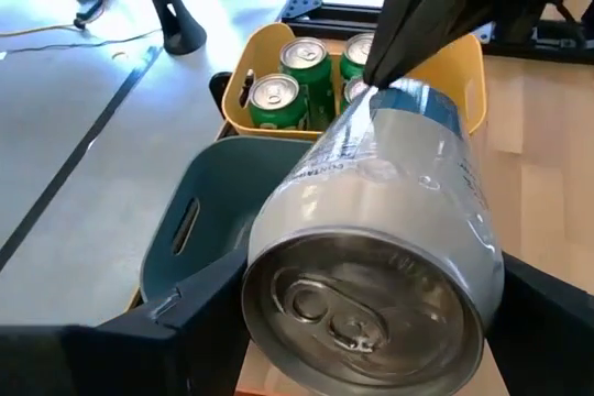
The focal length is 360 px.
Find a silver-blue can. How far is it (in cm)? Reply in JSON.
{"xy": [388, 209], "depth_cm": 7.1}
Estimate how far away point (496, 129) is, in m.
0.49
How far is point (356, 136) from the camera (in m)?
0.10
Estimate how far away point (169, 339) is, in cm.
5.8
